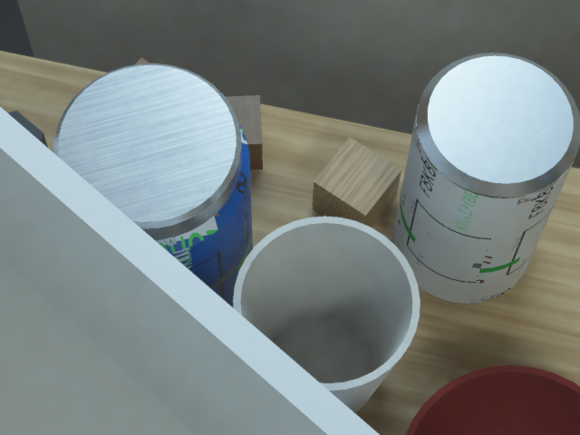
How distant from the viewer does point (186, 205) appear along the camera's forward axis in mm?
518

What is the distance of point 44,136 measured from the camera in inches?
26.37

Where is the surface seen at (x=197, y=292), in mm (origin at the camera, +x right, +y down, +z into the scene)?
(-31, 25, 453)

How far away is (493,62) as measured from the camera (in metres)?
0.548

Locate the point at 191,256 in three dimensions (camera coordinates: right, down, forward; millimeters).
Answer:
(-39, 15, 541)

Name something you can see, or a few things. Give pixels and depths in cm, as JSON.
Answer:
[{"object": "jar", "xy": [167, 164], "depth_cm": 52.5}, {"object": "can", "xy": [483, 174], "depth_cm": 52.7}]

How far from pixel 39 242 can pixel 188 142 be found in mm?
75

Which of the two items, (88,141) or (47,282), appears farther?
(47,282)

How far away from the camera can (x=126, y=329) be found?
54.5 centimetres

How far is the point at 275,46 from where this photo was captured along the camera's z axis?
4.054 feet

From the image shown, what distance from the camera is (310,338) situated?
0.622 metres

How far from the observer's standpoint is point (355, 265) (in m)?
0.581

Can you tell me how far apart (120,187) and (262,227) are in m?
0.140

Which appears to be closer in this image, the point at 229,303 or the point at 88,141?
the point at 88,141

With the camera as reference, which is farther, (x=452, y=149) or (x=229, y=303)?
(x=229, y=303)

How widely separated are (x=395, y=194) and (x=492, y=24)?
0.513 m

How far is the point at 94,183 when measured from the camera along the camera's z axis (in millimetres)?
521

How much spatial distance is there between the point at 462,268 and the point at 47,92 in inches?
9.14
